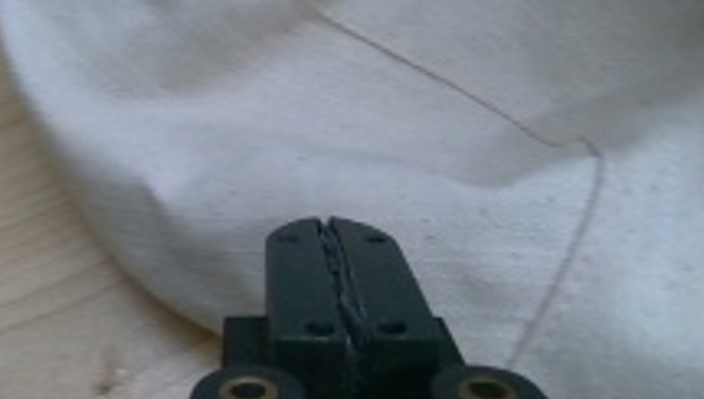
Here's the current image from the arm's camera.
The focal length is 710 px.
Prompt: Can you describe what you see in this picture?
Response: My dark gripper fingers are closed together in front of a pale, wrinkled cloth with a thin brown line across it, lying on a light wooden surface.

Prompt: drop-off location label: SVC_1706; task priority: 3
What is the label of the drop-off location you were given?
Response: The drop-off location label is SVC_1706.

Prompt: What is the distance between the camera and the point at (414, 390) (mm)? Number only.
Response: 77

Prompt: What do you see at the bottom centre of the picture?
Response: Black gripper fingers

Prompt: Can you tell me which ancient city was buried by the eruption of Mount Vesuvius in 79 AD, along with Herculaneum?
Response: The city of Pompeii was buried by that eruption.

